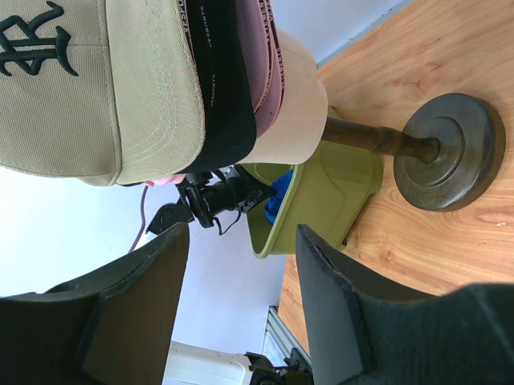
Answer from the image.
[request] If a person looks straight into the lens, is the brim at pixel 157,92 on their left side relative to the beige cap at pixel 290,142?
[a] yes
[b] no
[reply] b
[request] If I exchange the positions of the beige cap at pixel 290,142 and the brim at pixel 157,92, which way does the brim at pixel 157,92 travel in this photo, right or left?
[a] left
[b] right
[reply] b
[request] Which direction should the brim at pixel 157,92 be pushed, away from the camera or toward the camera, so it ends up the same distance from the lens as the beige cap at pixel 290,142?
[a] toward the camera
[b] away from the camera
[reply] b
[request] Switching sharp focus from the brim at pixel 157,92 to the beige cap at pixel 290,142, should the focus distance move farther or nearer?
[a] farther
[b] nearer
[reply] a
